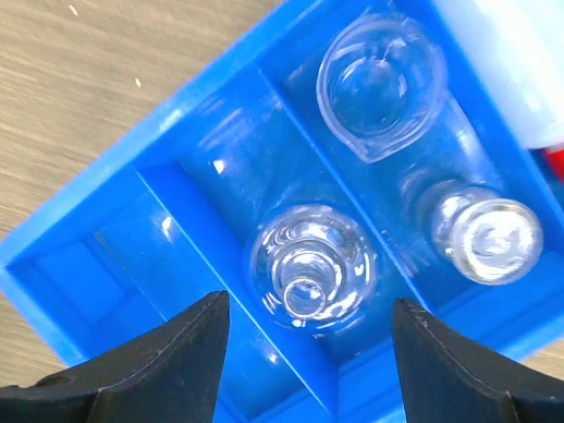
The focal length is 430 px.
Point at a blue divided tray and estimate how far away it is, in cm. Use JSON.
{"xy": [146, 233], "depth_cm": 29.0}
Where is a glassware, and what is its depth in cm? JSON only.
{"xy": [313, 258], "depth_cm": 21.5}
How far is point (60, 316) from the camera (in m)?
0.23
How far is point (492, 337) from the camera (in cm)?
22.1
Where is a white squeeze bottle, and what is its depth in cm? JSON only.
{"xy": [540, 57], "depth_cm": 19.7}
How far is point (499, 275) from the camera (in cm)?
18.8
